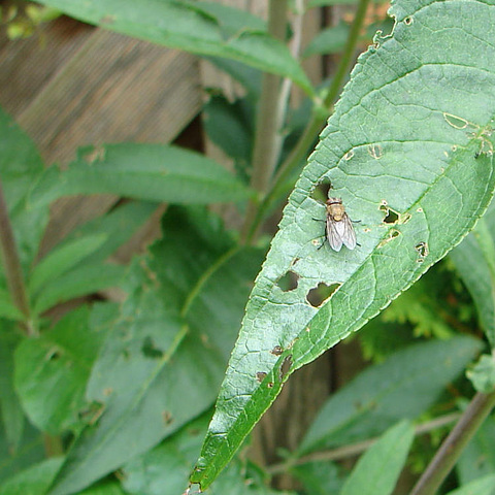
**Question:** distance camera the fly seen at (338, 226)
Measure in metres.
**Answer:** Approx. 0.144 m.

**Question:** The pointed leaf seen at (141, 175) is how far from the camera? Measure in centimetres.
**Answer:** Approx. 22.7 cm.

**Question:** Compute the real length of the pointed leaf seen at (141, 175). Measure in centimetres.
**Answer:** Approx. 4.8 cm.

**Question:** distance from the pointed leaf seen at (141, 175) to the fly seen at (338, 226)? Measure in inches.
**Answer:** Approx. 3.8 in.

